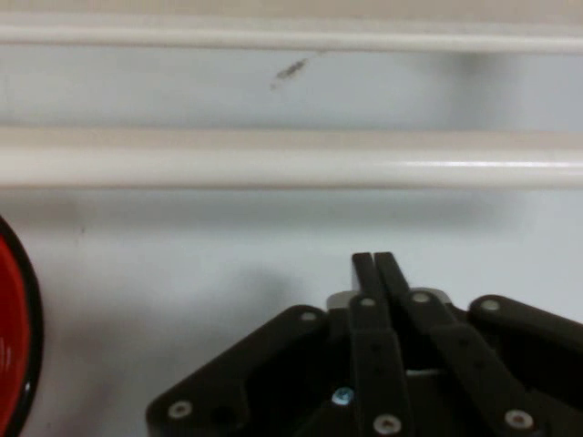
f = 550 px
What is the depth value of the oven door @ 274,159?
Approximately 17.2 cm
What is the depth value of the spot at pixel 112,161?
Approximately 16.8 cm
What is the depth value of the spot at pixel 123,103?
Approximately 28.3 cm
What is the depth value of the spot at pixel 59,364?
Approximately 25.9 cm
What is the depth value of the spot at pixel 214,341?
Approximately 26.6 cm
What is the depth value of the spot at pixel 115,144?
Approximately 16.9 cm
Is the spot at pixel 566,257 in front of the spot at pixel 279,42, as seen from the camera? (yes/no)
No
